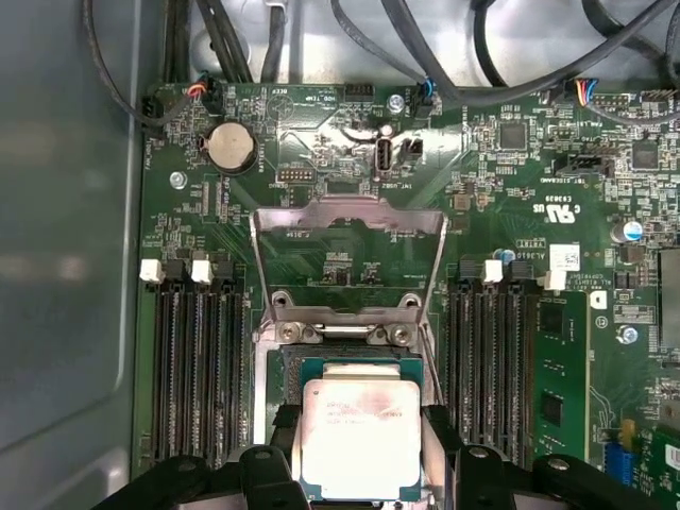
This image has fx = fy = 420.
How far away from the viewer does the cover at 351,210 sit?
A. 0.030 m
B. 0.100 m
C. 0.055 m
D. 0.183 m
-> D.
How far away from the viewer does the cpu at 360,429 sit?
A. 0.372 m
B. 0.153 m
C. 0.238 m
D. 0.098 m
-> B.
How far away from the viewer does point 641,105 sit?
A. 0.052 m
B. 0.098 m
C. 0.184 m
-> C.
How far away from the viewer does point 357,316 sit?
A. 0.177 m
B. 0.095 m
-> A.
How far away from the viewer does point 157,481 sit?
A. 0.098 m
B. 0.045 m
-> A.
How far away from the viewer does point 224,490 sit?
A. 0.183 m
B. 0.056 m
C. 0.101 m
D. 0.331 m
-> C.
